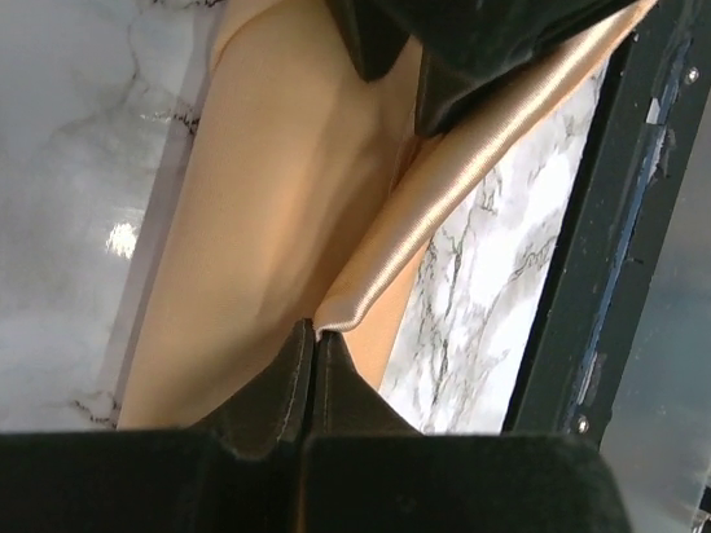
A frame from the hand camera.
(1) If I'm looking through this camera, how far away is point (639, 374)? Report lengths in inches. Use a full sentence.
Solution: The estimated depth of point (639, 374) from the camera is 15.4 in.
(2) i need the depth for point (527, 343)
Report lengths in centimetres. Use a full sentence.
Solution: From the lens, point (527, 343) is about 27.7 cm away.
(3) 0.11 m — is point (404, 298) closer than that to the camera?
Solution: no
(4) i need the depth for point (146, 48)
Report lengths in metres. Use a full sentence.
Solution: From the viewpoint of this photo, point (146, 48) is 0.123 m away.
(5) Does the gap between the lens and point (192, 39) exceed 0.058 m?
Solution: yes
